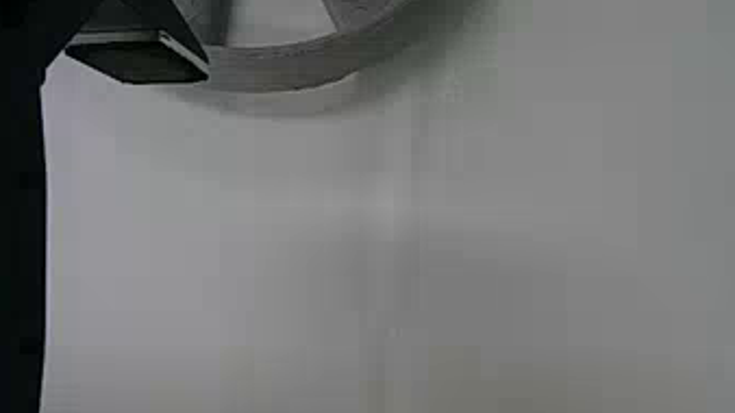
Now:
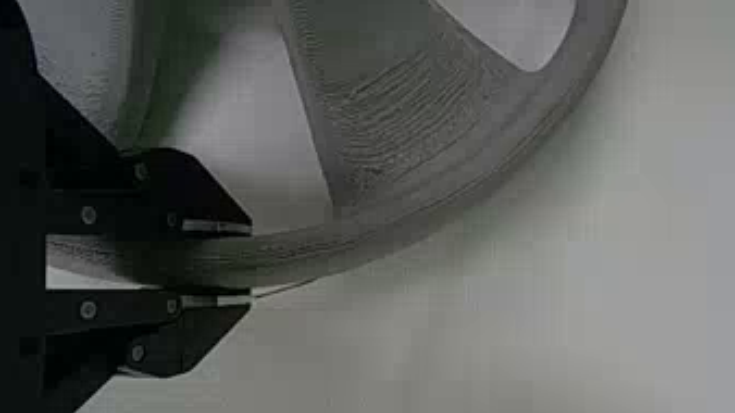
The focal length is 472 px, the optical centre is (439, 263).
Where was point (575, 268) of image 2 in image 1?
[503, 70]
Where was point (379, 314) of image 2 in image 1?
[387, 124]
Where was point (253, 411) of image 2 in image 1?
[327, 199]
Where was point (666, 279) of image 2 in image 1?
[565, 65]
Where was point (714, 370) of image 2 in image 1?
[612, 118]
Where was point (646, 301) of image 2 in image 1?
[556, 81]
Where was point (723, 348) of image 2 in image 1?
[615, 102]
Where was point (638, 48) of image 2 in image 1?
out of view
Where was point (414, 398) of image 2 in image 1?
[423, 172]
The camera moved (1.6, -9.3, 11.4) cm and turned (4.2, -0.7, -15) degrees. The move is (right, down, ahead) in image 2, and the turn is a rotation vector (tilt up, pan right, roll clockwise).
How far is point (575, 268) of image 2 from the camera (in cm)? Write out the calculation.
Match in image 1: (503, 70)
Lens distortion: small
Without the rotation = (503, 70) rotated by (-4.2, 0.7, 15) degrees = (549, 132)
Disparity in y = 132 − 268 = -136 px
Pixels from centre = 132 − 263 = -131 px
Depth = (focal length × move down − pixels from centre × move ahead) ÷ disparity = (472 × (-9.3) − (-131) × 11.4) ÷ (-136) = (-4389.6 − (-1493.4)) ÷ (-136) = -2896.2 ÷ (-136) = 21.3 cm
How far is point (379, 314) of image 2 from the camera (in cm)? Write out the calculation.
Match in image 1: (387, 124)
Lens distortion: small
Without the rotation = (387, 124) rotated by (-4.2, 0.7, 15) degrees = (426, 153)
Disparity in y = 153 − 314 = -161 px
Pixels from centre = 153 − 263 = -110 px
Depth = (focal length × move down − pixels from centre × move ahead) ÷ disparity = (472 × (-9.3) − (-110) × 11.4) ÷ (-161) = (-4389.6 − (-1254)) ÷ (-161) = -3135.6 ÷ (-161) = 19.5 cm
